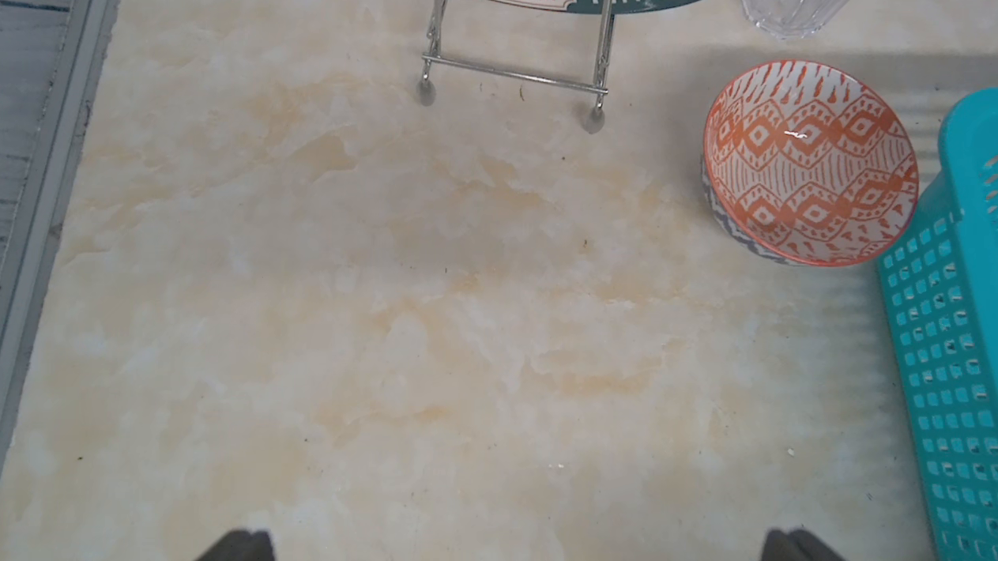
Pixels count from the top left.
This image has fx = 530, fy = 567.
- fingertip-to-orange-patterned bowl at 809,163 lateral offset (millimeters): right: 190
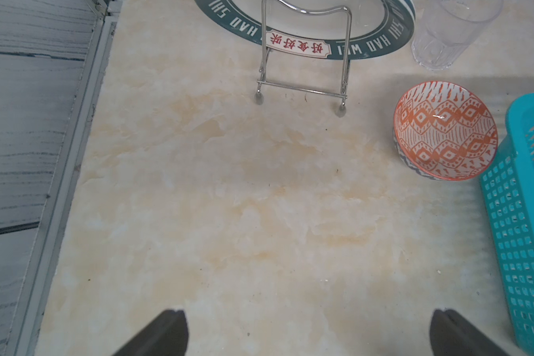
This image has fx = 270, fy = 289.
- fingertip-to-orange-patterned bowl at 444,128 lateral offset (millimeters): right: 183
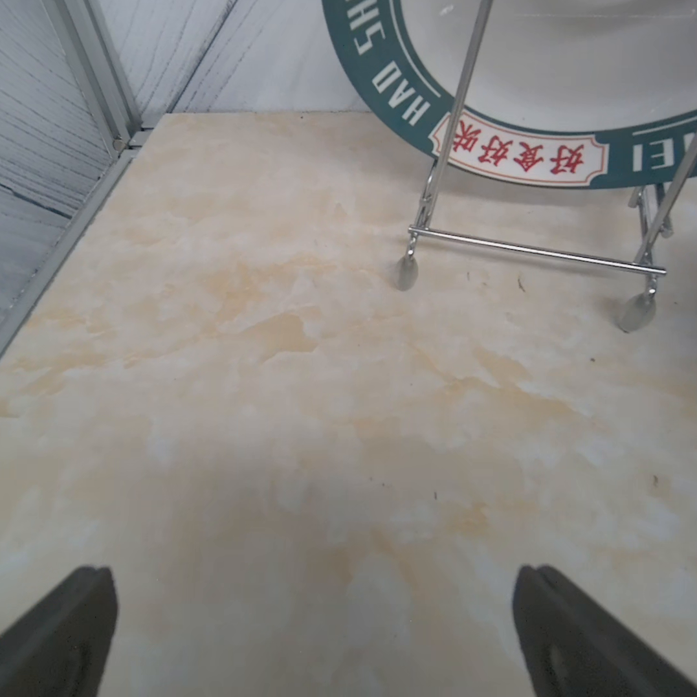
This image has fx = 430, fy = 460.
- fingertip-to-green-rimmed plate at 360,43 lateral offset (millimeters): right: 25
